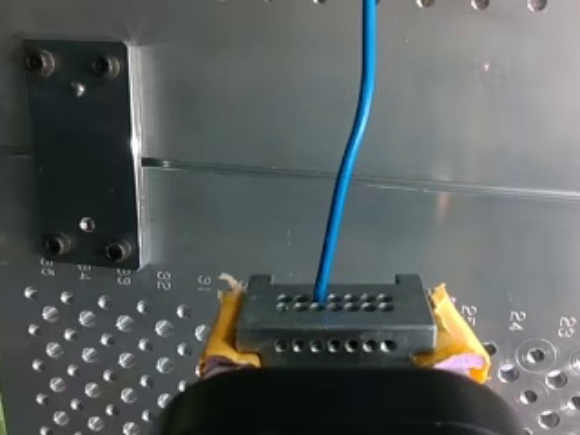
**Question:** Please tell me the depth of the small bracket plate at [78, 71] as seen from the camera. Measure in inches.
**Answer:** That's 9.1 in.

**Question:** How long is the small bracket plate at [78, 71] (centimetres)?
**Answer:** 9.8 cm, roughly.

